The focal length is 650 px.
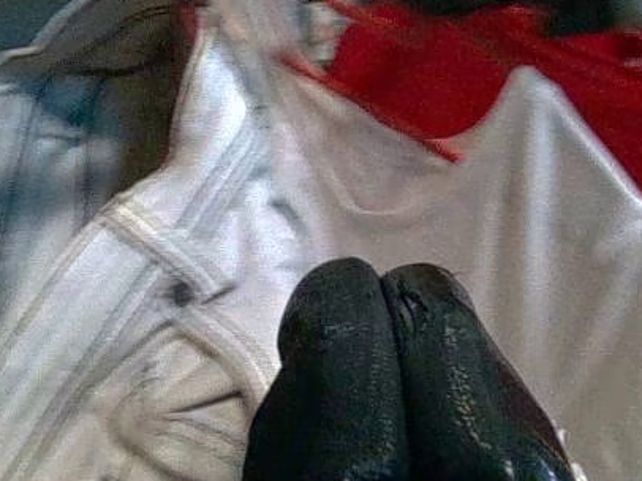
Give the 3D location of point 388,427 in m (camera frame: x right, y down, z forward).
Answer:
(0.006, 0.018, 0.062)

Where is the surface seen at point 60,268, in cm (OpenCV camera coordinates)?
(-8.0, 0.9, 19.5)

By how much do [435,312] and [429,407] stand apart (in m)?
0.014

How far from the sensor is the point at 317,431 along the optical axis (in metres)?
0.062

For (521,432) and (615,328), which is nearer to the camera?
(521,432)

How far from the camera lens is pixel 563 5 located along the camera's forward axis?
0.737 feet

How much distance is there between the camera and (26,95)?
13.14 inches

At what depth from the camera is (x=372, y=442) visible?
60mm

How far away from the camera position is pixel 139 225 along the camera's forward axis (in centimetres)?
19.4

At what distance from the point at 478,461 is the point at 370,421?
11mm

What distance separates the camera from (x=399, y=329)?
0.075m

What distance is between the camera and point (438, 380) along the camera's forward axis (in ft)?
0.212

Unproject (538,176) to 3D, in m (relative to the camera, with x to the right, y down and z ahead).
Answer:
(0.097, -0.028, 0.285)

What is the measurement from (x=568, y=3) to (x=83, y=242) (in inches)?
7.16

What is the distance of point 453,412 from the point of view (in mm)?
61

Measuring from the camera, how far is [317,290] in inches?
3.24

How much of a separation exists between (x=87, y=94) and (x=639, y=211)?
11.00 inches

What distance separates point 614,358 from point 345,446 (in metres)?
0.264

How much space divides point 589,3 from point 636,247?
0.342 ft
